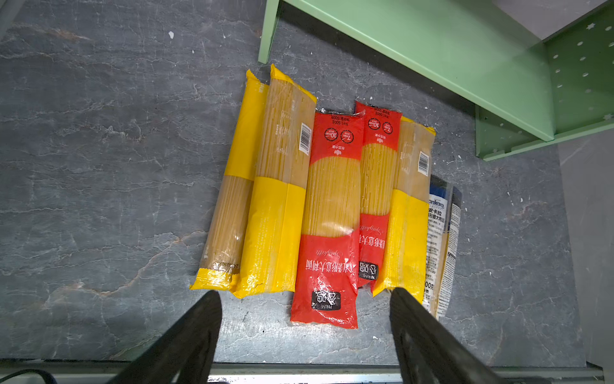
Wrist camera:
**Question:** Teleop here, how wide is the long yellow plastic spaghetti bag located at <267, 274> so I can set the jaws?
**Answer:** The physical width of the long yellow plastic spaghetti bag located at <267, 274> comes out to 6.9 centimetres.

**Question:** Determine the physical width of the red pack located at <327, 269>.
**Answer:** The true width of the red pack located at <327, 269> is 7.8 centimetres.

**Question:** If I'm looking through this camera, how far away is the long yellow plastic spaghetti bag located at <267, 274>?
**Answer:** Along the camera's viewing axis, the long yellow plastic spaghetti bag located at <267, 274> is 24.5 centimetres out.

